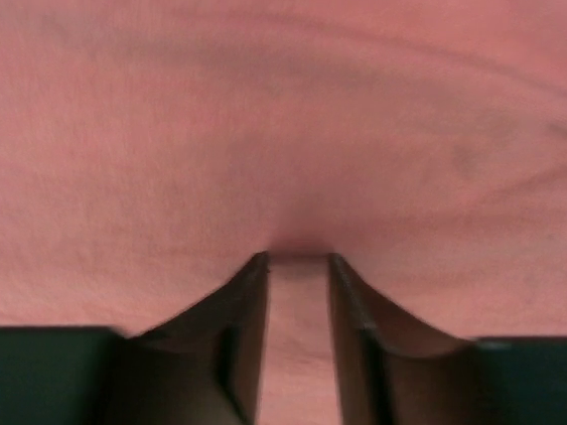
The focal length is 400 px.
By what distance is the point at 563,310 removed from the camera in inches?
6.44

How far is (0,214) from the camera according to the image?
16.5 centimetres

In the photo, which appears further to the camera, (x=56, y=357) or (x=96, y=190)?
(x=96, y=190)

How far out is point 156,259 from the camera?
168mm

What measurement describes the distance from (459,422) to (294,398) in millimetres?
178

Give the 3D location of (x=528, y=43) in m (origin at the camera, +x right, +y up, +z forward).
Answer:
(0.078, 0.054, 0.122)

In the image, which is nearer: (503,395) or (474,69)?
(503,395)

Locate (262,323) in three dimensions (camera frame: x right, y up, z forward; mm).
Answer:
(-7, -35, 125)

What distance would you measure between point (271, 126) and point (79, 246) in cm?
9.7

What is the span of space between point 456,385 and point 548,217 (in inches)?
5.50

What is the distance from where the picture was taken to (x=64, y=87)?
0.14 m

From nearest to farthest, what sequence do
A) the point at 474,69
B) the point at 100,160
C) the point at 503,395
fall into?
1. the point at 503,395
2. the point at 474,69
3. the point at 100,160

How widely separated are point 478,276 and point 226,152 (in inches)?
4.45

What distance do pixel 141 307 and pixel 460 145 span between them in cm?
14.9

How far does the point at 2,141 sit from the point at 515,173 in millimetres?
190

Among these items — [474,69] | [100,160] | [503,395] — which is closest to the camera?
[503,395]

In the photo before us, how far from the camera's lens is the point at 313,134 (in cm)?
14.0

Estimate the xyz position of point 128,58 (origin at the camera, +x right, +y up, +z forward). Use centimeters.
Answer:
(-5.2, 5.1, 13.5)

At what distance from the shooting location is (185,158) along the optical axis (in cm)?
14.8

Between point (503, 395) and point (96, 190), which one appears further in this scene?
point (96, 190)

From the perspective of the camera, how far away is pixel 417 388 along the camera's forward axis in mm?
47

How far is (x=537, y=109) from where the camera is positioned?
0.427 ft

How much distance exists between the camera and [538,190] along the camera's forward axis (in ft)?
0.47
